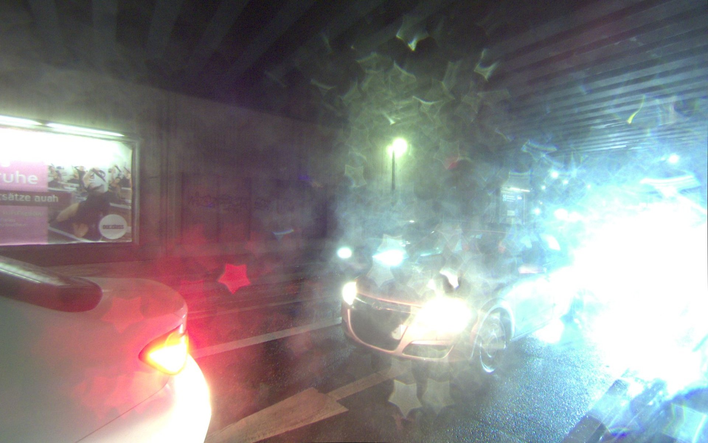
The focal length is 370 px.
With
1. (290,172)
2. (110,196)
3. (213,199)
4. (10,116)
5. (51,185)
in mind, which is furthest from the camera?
(290,172)

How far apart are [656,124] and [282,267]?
16.0 m

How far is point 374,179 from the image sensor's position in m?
15.9

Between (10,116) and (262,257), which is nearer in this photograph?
(10,116)

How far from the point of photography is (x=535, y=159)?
24.2 metres

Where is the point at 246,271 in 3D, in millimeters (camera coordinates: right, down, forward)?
(-2462, 1249, 8780)

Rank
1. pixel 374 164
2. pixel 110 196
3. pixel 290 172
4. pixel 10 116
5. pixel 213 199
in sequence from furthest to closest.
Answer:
pixel 374 164, pixel 290 172, pixel 213 199, pixel 110 196, pixel 10 116

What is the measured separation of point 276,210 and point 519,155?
1744 centimetres

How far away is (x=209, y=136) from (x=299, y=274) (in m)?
5.21

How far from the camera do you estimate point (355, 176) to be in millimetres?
15075

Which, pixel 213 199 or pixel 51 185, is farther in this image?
pixel 213 199

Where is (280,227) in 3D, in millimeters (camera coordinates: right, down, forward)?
(-2383, 351, 12728)

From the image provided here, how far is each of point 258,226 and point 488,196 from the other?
51.9 feet

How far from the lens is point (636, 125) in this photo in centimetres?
1484

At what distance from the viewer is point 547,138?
17.8 meters

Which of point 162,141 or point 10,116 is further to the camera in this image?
point 162,141

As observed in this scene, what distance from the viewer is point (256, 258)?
11043 mm

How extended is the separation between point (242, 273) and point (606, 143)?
765 inches

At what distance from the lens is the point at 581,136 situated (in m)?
17.2

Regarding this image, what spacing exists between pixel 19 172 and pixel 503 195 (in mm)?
23312

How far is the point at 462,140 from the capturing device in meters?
19.4

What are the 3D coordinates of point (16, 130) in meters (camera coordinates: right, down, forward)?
(-7.32, -1.83, 8.06)

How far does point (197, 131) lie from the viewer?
10.8 m
